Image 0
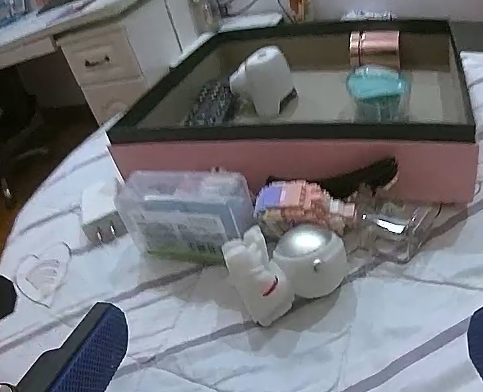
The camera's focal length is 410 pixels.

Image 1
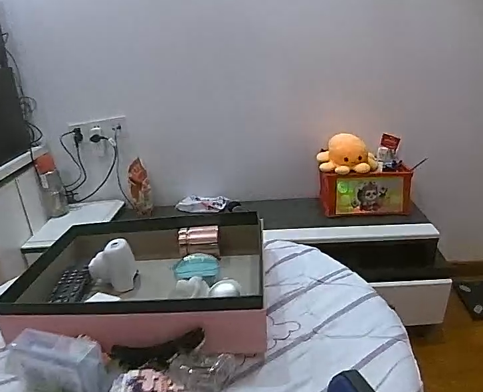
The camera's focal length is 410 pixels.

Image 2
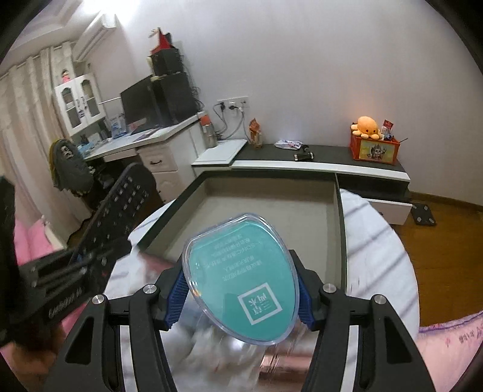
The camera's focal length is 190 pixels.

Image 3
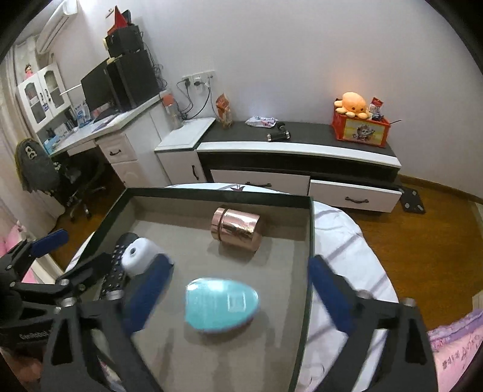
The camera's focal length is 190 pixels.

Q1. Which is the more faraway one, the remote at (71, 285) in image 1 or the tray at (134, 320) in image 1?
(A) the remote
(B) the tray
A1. A

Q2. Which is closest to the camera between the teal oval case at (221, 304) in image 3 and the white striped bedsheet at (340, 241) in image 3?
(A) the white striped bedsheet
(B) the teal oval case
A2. B

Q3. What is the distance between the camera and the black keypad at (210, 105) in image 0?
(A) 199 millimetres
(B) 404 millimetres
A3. B

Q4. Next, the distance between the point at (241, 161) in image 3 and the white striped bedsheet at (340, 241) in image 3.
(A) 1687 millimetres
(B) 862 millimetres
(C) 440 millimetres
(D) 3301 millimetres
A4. B

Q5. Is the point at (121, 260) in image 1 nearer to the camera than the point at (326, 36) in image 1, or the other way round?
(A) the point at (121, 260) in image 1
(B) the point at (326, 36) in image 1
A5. A

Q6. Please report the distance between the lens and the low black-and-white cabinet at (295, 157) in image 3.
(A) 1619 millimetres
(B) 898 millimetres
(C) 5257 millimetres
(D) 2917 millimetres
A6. B

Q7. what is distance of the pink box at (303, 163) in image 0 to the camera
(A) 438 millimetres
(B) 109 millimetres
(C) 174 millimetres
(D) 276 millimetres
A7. D

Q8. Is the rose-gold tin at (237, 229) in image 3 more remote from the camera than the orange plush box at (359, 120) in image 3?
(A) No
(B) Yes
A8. A

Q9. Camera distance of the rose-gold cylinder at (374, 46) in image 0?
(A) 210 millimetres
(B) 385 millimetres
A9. B

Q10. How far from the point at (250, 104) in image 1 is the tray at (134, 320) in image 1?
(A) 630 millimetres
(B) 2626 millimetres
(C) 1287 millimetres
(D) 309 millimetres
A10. C

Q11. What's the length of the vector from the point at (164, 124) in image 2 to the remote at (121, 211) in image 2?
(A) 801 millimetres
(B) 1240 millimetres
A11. B

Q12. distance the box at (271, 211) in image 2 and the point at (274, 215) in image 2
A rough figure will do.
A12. 10 millimetres

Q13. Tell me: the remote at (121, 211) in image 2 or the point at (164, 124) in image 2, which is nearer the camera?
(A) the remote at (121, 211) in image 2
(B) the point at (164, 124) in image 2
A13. A

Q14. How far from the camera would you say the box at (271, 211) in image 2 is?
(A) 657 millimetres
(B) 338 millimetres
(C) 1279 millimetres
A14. B

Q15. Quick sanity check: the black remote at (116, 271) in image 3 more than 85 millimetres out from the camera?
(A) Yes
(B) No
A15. A

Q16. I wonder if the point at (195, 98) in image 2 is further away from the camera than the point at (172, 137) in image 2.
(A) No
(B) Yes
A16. B

